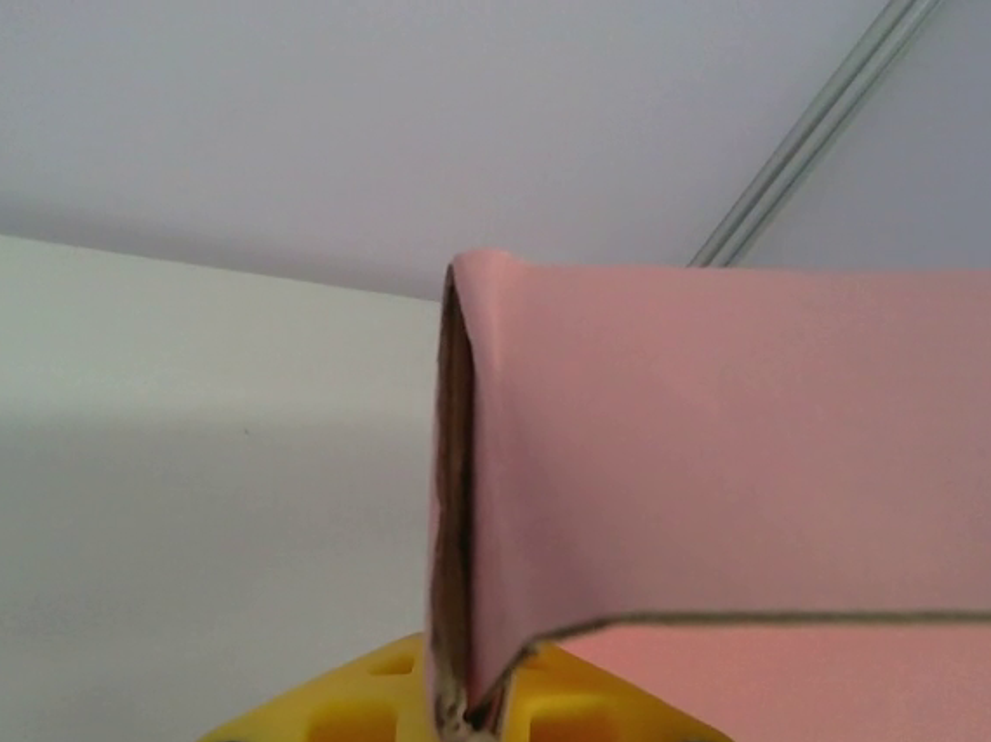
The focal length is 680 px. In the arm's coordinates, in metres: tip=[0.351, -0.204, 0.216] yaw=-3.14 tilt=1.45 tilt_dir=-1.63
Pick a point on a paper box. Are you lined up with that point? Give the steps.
Paper box: pixel (729, 452)
Going straight down, the gripper lands at: (475, 669)
Offset right in the image ≈ -0.002 m
Offset up in the image ≈ -0.010 m (measured in the arm's xy plane; from this camera angle, the point appears above the landing spot)
Image right, in the arm's axes = (cos(yaw), sin(yaw)) = (cos(-3.14), sin(-3.14)) = (-1.000, -0.002)
Image up, in the arm's axes = (-sin(yaw), cos(yaw)) = (0.002, -1.000)
Move = offset right · image right + offset up · image up = -0.002 · (-1.000, -0.002) + (-0.010) · (0.002, -1.000) = (0.002, 0.010) m
New position = tip + move = (0.351, -0.204) + (0.002, 0.010) = (0.353, -0.194) m
Length of the move = √(0.002² + 0.010²) = 0.010 m
Lined up (within 0.02 m)? 0.010 < 0.02, so yes
